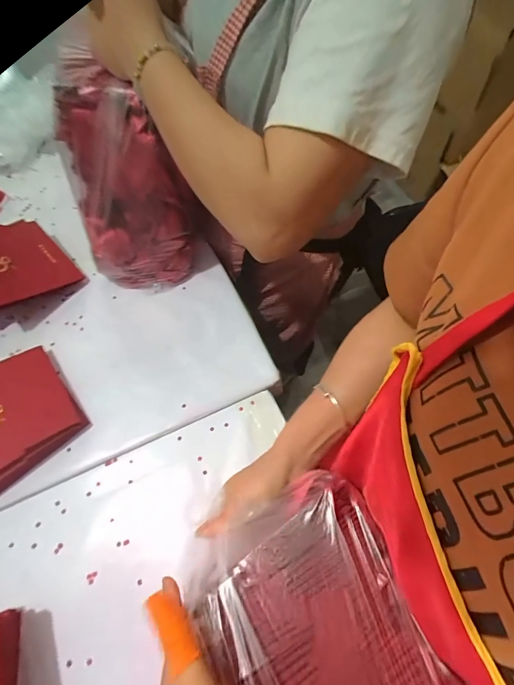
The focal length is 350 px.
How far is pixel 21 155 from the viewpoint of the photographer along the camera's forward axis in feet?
2.261

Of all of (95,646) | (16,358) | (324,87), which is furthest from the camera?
(16,358)

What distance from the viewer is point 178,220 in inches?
18.81

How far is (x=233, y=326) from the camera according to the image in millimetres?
507

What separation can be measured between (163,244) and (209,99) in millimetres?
216

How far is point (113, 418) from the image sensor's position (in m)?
0.454

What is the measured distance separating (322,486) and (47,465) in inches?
13.59

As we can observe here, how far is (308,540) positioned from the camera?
10.29 inches

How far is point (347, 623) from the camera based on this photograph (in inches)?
9.38

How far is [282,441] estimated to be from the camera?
34.2cm

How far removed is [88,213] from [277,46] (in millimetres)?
303

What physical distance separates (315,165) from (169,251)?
0.923 feet

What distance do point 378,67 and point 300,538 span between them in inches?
14.18

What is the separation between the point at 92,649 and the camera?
13.73 inches

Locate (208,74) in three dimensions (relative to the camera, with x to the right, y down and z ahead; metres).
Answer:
(-0.050, -0.280, 0.362)

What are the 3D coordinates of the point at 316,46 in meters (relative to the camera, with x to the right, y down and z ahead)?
(0.046, -0.227, 0.266)

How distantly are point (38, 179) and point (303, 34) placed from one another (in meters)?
0.613

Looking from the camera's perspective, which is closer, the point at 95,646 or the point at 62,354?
the point at 95,646

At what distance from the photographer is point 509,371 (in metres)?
0.134

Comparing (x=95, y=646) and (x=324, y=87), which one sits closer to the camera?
(x=324, y=87)

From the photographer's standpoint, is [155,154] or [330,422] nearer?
[330,422]

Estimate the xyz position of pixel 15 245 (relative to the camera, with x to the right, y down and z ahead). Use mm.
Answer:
(-373, -150, 537)

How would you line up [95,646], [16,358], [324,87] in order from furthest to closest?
[16,358] → [95,646] → [324,87]
